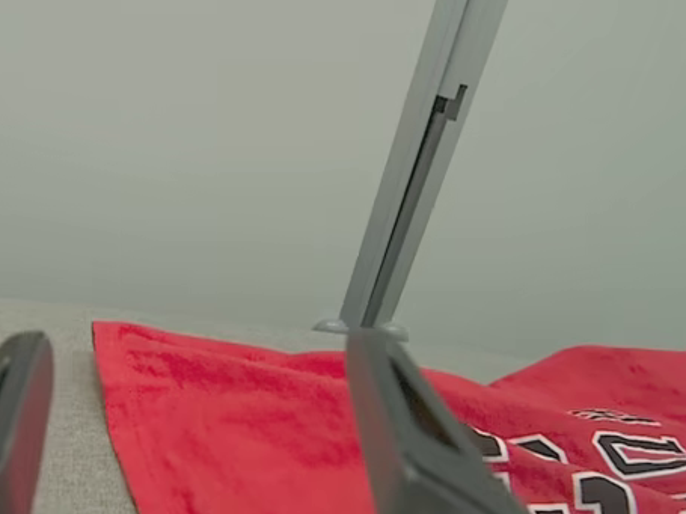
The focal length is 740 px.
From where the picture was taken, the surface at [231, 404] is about 329 millimeters away.
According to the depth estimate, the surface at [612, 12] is 757 millimeters from the camera.
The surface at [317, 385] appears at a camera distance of 339 millimeters.
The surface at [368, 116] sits 722 millimeters from the camera.
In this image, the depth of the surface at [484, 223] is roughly 817 millimeters.
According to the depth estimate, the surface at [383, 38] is 697 millimeters from the camera.
